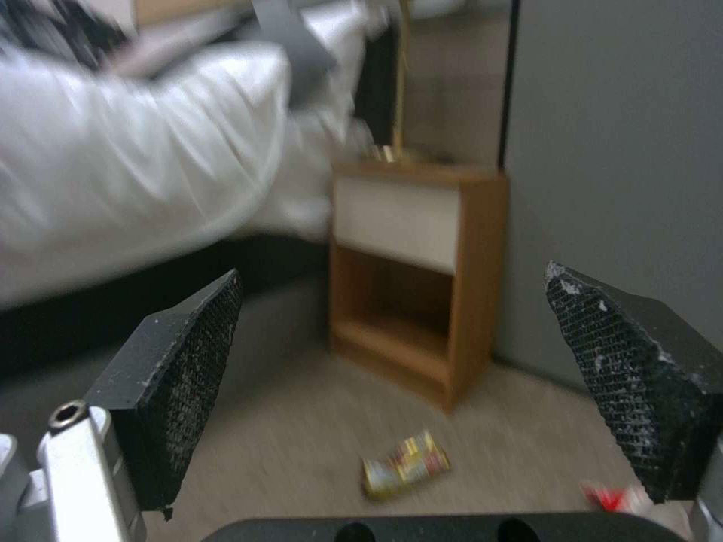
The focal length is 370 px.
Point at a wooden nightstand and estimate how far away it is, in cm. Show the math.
Location: (415, 278)
Edges: (329, 270), (500, 289)
Apparent span = sqrt((500 - 329)^2 + (289 - 270)^2) = 172 px
Actual span: about 45.1 cm
Distance = focal length * actual span / apparent span = 370 * 45.1 / 172 = 97.0 cm
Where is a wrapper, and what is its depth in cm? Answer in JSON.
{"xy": [407, 464], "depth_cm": 65.7}
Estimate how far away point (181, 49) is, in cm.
73.0
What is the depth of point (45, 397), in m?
0.553
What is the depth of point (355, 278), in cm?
100.1
